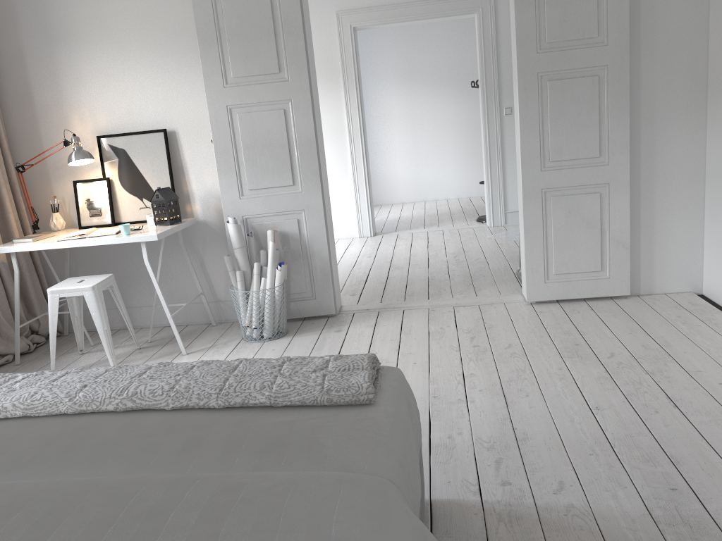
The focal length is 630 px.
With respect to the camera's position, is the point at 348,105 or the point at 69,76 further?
the point at 348,105

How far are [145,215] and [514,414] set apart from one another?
285 cm

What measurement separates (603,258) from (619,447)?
6.42 feet

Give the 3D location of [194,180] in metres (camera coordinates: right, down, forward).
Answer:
(-1.14, -0.60, 4.29)

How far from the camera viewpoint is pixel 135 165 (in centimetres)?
425

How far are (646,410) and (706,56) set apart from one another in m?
2.38

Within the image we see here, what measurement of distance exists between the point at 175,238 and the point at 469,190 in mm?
6314

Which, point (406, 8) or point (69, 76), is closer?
point (69, 76)

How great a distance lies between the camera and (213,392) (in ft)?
5.75

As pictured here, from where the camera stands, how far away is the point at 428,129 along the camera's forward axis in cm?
970

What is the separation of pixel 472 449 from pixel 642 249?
90.9 inches

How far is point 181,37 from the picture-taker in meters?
4.08

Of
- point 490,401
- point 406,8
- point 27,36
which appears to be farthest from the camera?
point 406,8

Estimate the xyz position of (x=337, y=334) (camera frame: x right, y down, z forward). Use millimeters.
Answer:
(-151, 426, 3991)

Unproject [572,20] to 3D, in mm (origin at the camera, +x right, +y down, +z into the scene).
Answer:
(1273, -1489, 3758)

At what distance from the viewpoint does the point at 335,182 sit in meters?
7.25

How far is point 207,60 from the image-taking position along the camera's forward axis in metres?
3.95

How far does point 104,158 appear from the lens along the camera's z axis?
427 centimetres

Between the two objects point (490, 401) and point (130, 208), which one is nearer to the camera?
point (490, 401)

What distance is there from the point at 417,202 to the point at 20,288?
6.57 meters

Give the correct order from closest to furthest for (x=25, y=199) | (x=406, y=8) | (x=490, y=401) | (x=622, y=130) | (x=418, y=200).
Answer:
(x=490, y=401) < (x=622, y=130) < (x=25, y=199) < (x=406, y=8) < (x=418, y=200)

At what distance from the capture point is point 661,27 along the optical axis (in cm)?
378

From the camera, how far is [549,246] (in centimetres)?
410
